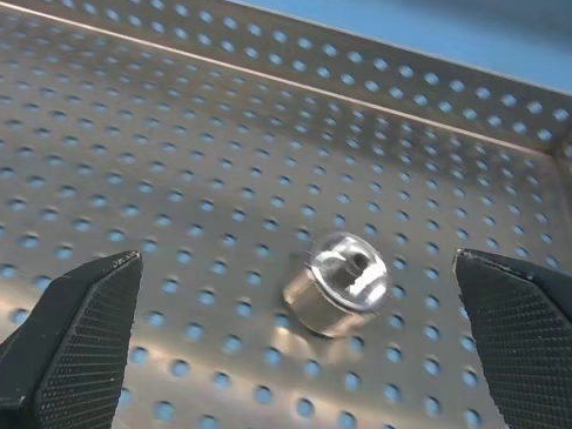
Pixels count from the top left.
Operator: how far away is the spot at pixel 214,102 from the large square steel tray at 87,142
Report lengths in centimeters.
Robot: About 7.6 cm.
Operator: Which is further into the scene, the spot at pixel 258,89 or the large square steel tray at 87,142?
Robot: The spot at pixel 258,89.
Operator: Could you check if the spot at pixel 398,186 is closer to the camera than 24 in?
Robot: Yes.
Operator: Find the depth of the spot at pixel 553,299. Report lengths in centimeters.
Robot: About 7.6 cm.
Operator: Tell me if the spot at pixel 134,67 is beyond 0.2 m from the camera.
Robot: Yes.
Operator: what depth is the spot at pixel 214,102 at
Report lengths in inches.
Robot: About 10.3 in.
